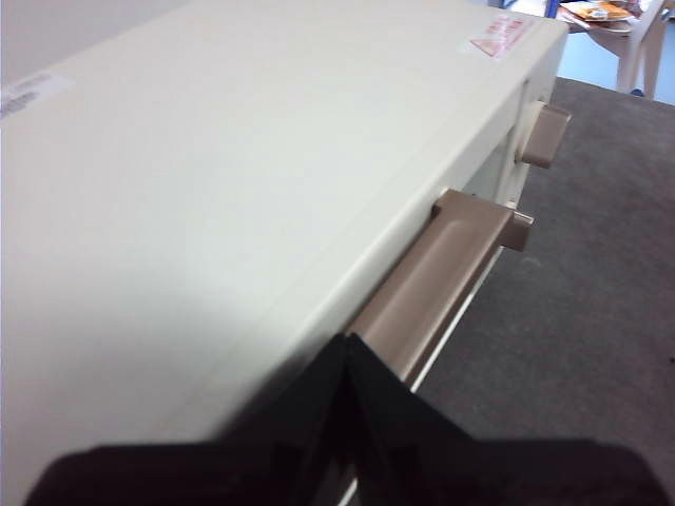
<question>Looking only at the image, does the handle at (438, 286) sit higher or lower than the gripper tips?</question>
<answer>Higher.</answer>
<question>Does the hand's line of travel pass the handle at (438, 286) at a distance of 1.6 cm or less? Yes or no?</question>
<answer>No.</answer>
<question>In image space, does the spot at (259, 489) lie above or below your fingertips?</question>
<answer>Below.</answer>
